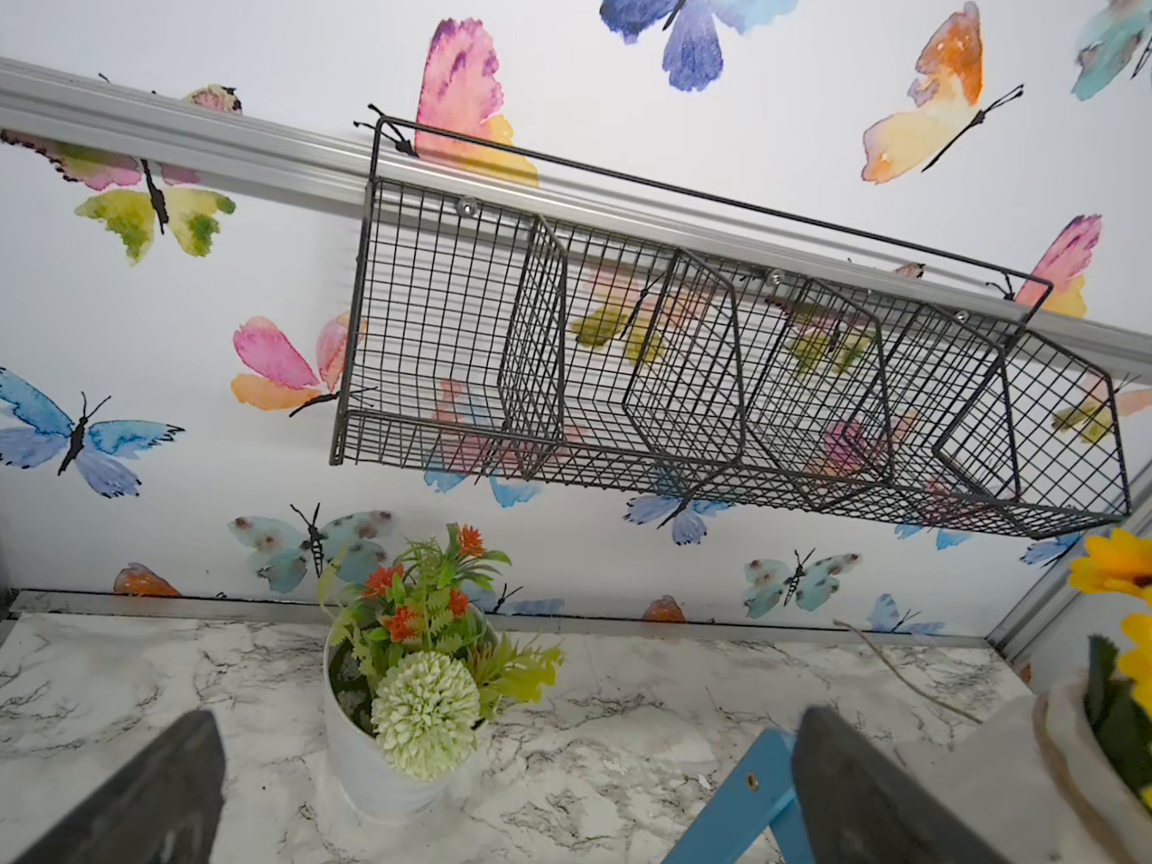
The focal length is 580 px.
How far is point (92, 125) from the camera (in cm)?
33.4
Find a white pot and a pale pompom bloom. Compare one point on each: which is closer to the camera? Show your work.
White pot: pixel (389, 796), depth ≈ 39.6 cm
Pale pompom bloom: pixel (423, 713), depth ≈ 33.3 cm
Comparison: 33.3 < 39.6
Closer to the camera: pale pompom bloom
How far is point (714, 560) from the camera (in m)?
0.651
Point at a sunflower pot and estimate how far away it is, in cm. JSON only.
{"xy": [1031, 782], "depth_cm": 17.8}
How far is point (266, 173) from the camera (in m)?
0.356
